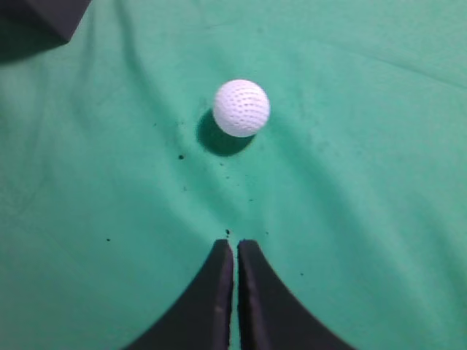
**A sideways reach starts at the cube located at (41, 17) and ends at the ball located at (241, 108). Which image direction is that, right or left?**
Right.

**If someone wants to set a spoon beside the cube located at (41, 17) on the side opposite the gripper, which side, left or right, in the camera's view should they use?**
Left.

